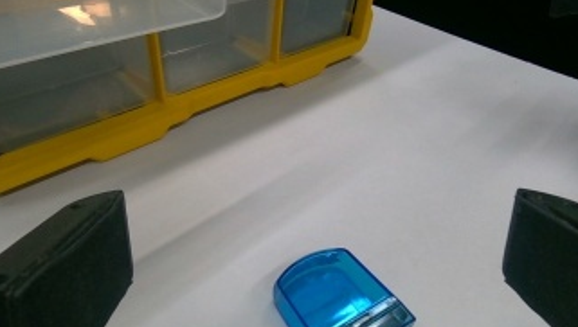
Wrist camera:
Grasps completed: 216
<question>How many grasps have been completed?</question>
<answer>A total of 216 grasps have been completed.</answer>
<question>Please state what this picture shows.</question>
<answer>The picture shows a translucent blue plastic object on a white surface between two dark gripper fingers, with a yellow-framed container behind it.</answer>
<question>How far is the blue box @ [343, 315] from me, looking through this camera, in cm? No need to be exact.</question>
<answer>19 centimeters.</answer>
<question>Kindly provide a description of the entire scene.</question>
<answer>A white surface holds a small, translucent blue plastic item in the foreground, flanked by two dark gripper fingers at the left and right edges. Behind it, towards the upper left, stands a yellow-framed container with clear or greyish compartments. The area beyond the surface at the upper right is dark.</answer>
